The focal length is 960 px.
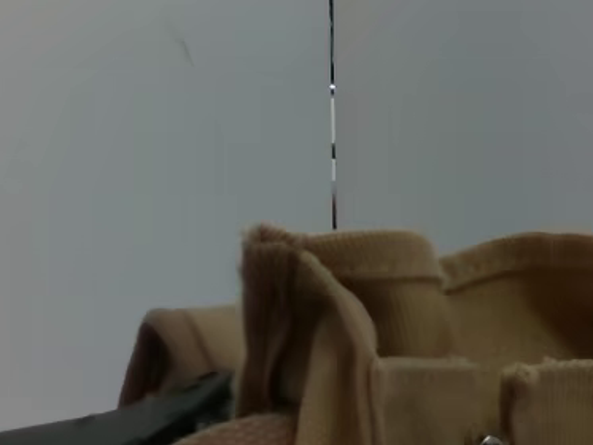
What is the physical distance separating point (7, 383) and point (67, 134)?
21.2 cm

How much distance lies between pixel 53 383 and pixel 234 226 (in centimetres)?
20.9

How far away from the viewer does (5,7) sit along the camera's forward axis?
817 mm

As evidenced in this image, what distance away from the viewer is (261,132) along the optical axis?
0.921 m

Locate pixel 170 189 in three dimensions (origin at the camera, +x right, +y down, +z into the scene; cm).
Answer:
(-11.4, -3.0, 88.0)

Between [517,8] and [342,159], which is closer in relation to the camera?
[517,8]

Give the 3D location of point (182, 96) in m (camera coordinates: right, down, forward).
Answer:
(-0.105, -0.116, 0.887)

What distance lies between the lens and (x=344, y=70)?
931 mm

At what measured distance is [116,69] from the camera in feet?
2.822

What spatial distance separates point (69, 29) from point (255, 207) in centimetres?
23.2

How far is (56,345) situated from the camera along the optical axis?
0.832 m

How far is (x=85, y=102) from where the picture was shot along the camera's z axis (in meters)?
0.847

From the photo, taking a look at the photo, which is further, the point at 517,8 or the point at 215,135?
the point at 215,135

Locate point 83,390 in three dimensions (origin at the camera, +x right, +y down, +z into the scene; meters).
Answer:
(-0.180, 0.142, 0.842)

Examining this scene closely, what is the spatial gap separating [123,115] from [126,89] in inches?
0.91

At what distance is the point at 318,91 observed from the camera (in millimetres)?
950

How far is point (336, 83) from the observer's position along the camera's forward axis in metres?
0.944

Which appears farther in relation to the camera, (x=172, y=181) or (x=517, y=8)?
(x=172, y=181)

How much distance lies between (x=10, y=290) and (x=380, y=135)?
0.347 m

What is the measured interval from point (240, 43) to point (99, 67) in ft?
0.456

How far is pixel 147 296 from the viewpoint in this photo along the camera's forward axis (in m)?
0.868
